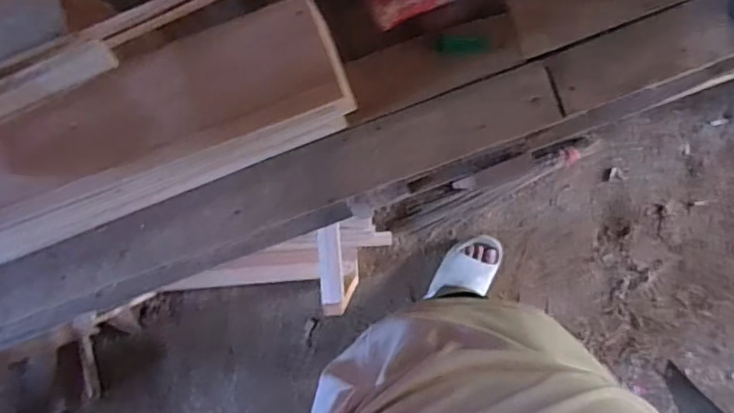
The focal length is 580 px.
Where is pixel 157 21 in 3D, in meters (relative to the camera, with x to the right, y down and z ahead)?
(-0.191, -0.170, 0.540)

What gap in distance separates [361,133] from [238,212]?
0.673 ft

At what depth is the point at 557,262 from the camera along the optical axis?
1.380 m

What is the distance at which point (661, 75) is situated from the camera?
0.746 m

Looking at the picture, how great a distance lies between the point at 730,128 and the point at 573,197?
15.62 inches

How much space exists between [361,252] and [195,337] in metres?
0.451

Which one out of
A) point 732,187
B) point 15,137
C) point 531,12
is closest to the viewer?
point 15,137

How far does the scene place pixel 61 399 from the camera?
1470mm

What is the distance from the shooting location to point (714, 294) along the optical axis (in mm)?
1338

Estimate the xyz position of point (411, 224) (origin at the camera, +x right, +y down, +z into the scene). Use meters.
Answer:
(0.108, 0.044, 1.408)

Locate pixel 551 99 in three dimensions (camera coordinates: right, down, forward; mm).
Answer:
(247, -143, 756)

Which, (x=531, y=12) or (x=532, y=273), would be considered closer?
(x=531, y=12)

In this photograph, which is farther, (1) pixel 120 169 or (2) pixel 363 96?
(2) pixel 363 96

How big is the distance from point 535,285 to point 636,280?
0.243 metres

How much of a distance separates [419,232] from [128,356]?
75.4cm

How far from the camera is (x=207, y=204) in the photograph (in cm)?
81.9

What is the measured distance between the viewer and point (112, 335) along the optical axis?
143.4cm

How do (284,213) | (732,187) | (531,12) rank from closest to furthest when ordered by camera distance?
(531,12) → (284,213) → (732,187)

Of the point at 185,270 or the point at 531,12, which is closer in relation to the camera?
the point at 531,12

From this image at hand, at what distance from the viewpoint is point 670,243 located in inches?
53.35

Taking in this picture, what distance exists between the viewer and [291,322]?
4.687ft

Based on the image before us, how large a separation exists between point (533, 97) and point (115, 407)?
48.87 inches

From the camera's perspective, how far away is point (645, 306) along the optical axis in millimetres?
1364
